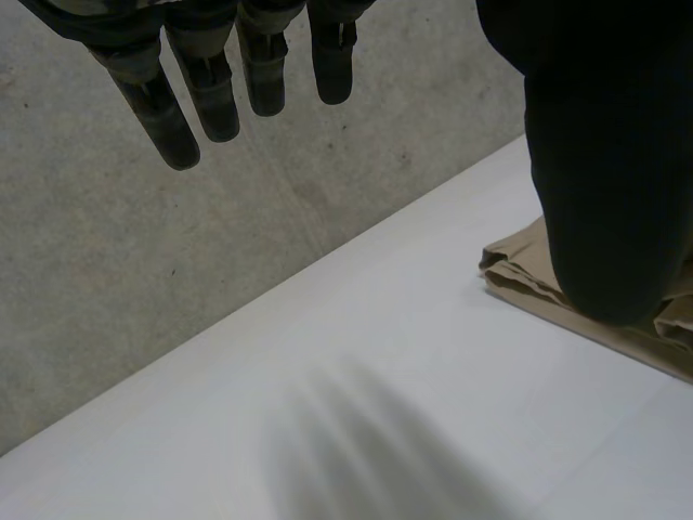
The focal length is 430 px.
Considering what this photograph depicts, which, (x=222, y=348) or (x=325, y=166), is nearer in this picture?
(x=222, y=348)

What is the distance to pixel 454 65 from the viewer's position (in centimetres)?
75.3

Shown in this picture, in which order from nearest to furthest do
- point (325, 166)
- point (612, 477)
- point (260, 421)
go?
point (612, 477) → point (260, 421) → point (325, 166)

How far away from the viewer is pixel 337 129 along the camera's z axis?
68.9 centimetres

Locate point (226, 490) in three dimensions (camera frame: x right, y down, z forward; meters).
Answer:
(-0.100, 0.189, 0.351)

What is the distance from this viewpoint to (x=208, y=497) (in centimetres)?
35.3

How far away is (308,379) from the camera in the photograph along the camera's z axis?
43.6 cm

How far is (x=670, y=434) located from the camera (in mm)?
243

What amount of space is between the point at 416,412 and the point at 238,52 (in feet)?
1.81

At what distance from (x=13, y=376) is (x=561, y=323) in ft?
2.20

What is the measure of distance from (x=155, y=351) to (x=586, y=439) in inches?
22.44

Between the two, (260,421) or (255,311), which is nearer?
(260,421)

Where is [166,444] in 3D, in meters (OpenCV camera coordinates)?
(-0.189, 0.189, 0.440)

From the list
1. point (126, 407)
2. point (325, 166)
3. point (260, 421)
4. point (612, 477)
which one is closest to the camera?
point (612, 477)

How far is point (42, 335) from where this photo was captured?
1.882 ft

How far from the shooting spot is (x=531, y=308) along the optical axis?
0.38 metres

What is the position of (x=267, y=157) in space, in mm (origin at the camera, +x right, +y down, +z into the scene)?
(-122, -163, 654)

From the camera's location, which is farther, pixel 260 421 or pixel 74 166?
pixel 74 166

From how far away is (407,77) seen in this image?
72.3 centimetres

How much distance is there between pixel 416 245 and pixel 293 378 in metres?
0.26

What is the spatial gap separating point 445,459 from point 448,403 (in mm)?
49

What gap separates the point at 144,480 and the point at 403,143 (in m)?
0.61

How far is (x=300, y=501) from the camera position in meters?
0.31
